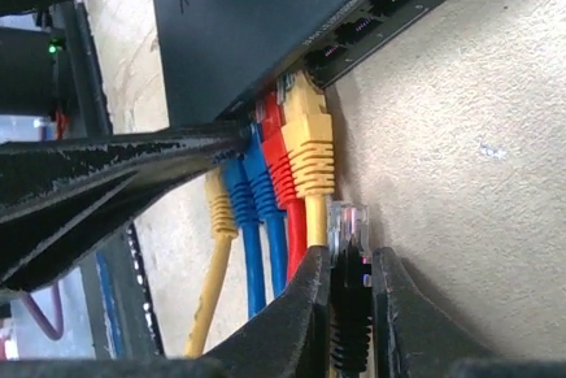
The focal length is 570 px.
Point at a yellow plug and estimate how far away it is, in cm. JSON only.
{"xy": [309, 126], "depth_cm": 15.3}
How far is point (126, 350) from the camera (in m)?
0.340
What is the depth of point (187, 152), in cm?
16.0
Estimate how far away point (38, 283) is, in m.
0.166
